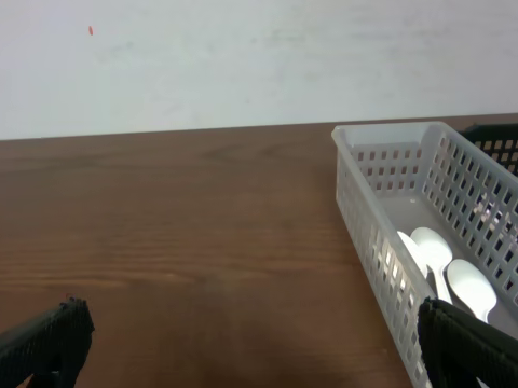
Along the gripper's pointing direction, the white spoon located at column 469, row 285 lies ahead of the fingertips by 6.3 inches.
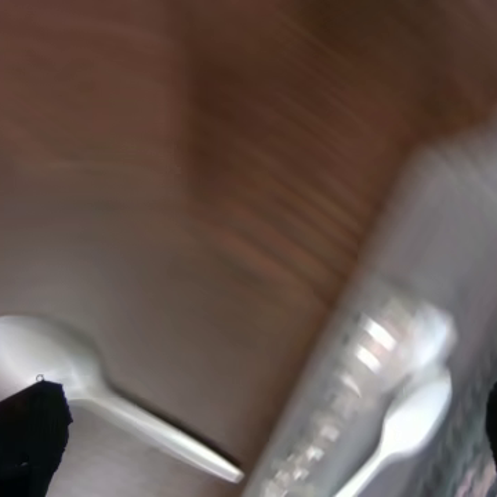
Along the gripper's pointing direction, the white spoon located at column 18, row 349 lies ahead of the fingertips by 4.6 inches.
